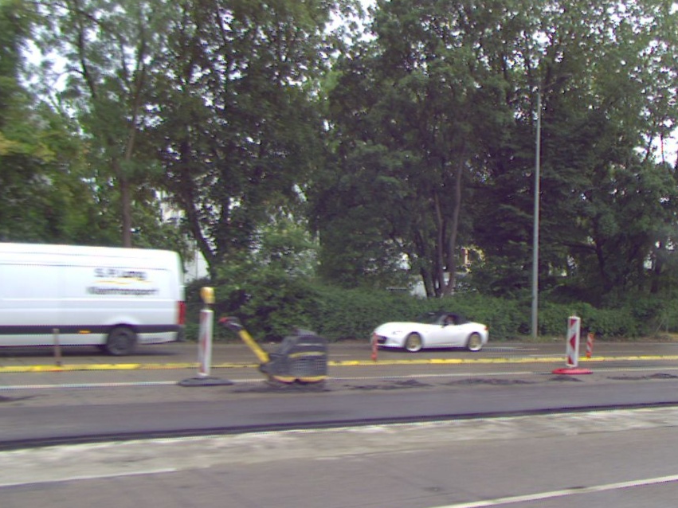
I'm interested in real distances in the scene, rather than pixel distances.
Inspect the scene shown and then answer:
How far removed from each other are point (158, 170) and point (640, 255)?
76.6 feet

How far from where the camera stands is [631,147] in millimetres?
39611

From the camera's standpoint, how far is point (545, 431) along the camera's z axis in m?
9.10

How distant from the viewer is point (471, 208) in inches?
1304

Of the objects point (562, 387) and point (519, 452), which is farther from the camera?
point (562, 387)

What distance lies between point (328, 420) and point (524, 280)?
962 inches

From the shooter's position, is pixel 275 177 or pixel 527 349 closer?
pixel 527 349

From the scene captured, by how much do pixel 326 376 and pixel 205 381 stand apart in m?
2.30

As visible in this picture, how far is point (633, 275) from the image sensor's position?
123ft

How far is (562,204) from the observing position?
3257cm

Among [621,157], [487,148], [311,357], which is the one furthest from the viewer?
[621,157]

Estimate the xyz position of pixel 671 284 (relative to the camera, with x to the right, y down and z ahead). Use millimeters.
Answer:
(17732, 1581, 40949)

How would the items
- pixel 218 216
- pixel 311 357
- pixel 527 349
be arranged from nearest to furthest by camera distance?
pixel 311 357
pixel 527 349
pixel 218 216

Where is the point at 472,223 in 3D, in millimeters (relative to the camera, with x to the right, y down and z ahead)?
(5836, -1259, 34142)

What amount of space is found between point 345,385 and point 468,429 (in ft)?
12.3

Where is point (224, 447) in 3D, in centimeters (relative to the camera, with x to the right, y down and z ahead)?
(-121, 197, 826)

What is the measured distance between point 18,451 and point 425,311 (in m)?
21.5

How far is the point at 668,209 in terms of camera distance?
32.4 m

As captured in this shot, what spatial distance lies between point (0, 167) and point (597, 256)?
25.1 m

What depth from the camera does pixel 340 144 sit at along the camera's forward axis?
31737 millimetres

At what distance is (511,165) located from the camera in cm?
3170

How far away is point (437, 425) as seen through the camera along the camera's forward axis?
955cm

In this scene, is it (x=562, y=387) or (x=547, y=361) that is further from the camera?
(x=547, y=361)
